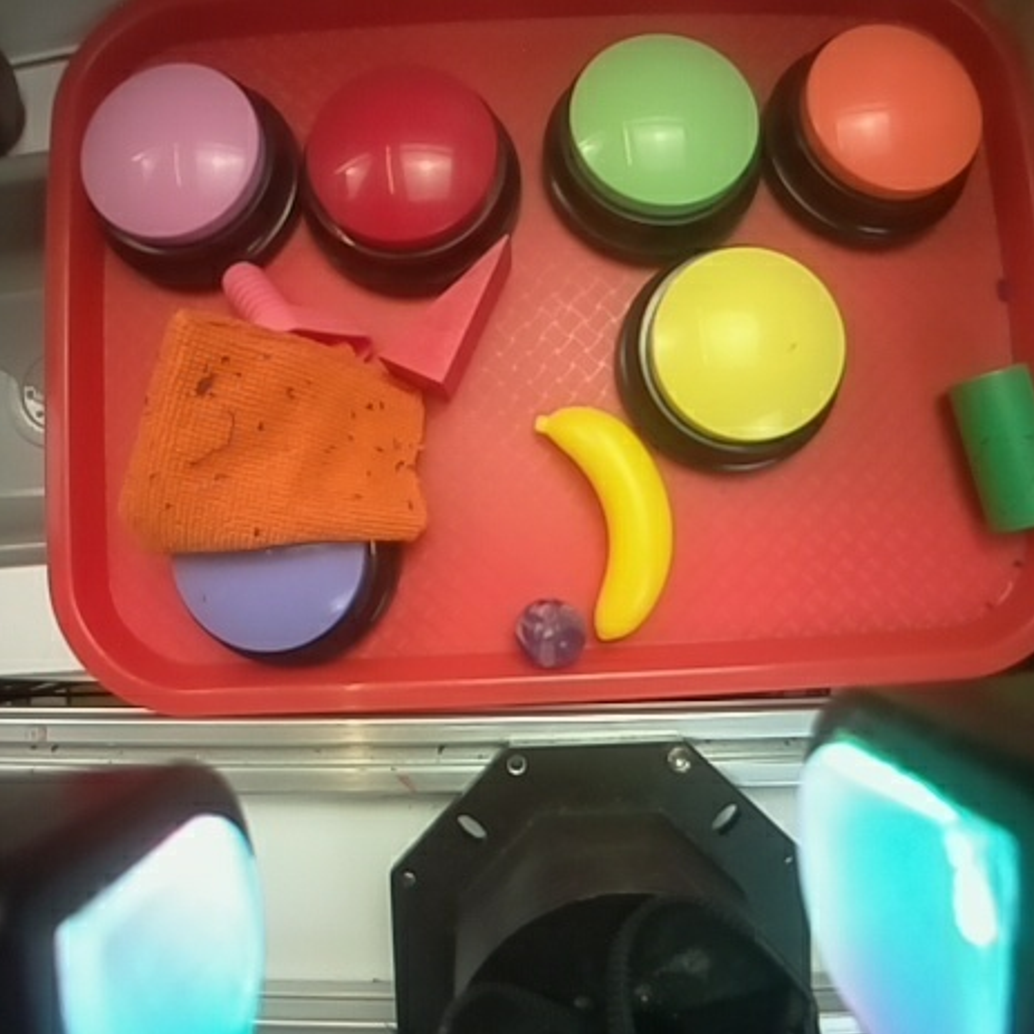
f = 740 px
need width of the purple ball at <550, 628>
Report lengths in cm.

approximately 2.6cm

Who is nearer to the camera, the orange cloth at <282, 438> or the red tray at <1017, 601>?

the orange cloth

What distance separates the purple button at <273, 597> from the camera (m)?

approximately 0.259m

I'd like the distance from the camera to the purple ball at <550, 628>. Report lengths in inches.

approximately 10.6in

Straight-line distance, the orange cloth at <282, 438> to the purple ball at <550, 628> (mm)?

approximately 113mm

